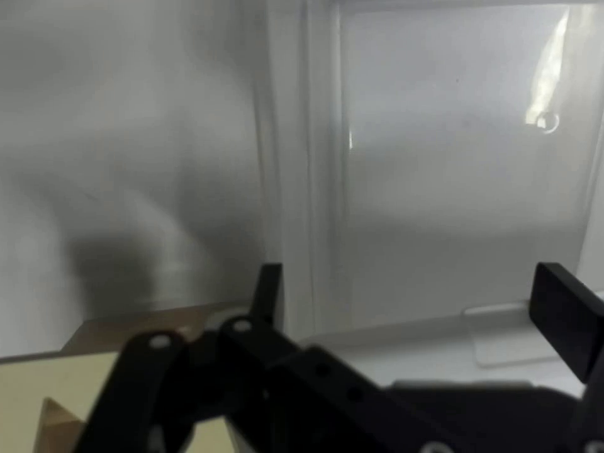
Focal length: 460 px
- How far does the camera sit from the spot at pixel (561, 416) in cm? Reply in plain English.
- The scene depth at the spot at pixel (561, 416) is 8.5 cm.
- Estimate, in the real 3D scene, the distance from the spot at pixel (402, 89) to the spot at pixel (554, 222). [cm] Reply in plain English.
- distance from the spot at pixel (402, 89) to the spot at pixel (554, 222) is roughly 12.7 cm
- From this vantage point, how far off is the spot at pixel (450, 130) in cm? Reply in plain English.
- In camera coordinates, the spot at pixel (450, 130) has a depth of 25.2 cm.
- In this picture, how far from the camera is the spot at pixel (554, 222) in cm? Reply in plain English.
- The spot at pixel (554, 222) has a depth from the camera of 27.6 cm.
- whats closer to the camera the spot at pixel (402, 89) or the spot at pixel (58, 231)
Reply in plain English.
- Of the two, the spot at pixel (402, 89) and the spot at pixel (58, 231), the one nearest the camera is the spot at pixel (402, 89).
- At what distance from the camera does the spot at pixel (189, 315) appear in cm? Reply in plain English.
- From where the picture was taken, the spot at pixel (189, 315) is about 29.5 cm away.
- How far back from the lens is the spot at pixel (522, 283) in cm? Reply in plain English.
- In camera coordinates, the spot at pixel (522, 283) has a depth of 29.6 cm.
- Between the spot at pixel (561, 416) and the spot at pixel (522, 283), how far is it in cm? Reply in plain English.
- The straight-line distance between the spot at pixel (522, 283) and the spot at pixel (561, 416) is 23.1 cm.
